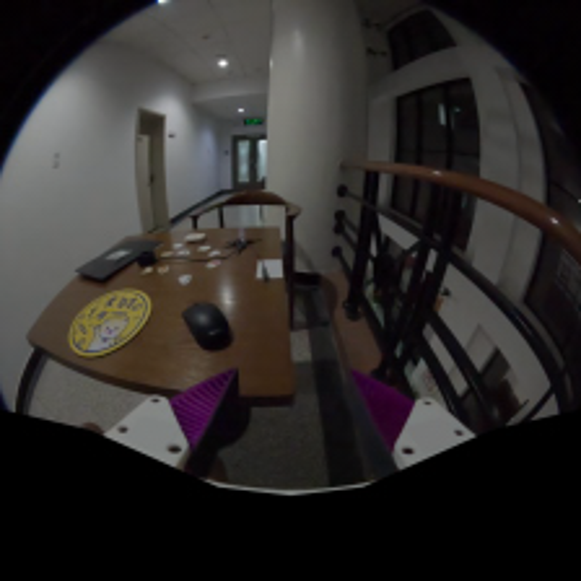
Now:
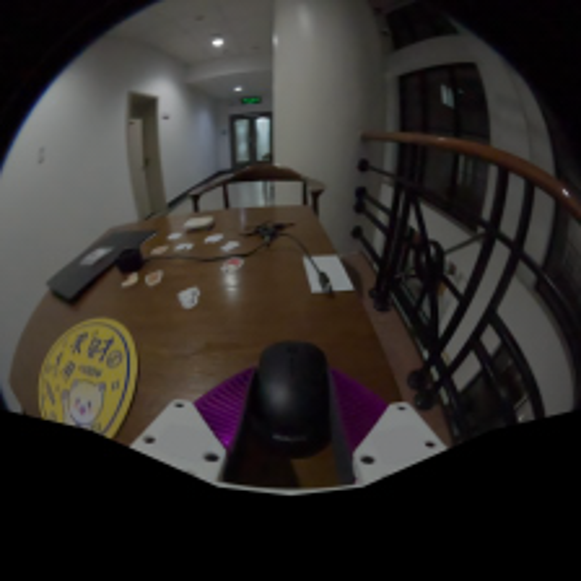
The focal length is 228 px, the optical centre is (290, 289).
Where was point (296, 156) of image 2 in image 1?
[284, 183]
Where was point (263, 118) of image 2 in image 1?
[264, 139]
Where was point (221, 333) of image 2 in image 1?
[200, 295]
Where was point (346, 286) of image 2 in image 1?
[277, 275]
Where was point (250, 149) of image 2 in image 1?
[251, 170]
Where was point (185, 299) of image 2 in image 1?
[182, 280]
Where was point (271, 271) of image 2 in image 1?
[236, 267]
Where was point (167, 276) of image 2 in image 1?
[172, 268]
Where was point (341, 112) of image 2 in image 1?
[322, 143]
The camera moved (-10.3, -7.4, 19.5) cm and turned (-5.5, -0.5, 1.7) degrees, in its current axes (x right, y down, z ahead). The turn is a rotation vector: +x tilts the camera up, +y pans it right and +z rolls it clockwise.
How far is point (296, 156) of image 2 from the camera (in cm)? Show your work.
Match in image 1: (284, 183)
Lens distortion: too large to triangulate
Depth ≈ 133.6 cm
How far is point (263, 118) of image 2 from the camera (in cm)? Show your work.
Match in image 1: (264, 139)
Lens distortion: too large to triangulate
Depth ≈ 514.8 cm
